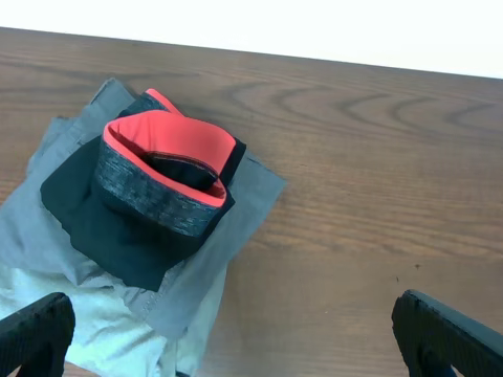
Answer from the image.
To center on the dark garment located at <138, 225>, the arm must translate left.
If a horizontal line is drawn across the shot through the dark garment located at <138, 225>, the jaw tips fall below it.
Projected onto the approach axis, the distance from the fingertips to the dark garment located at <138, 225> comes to 8 inches.
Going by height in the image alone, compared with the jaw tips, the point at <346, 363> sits lower.
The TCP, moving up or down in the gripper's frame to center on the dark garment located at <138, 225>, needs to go 4 inches down.
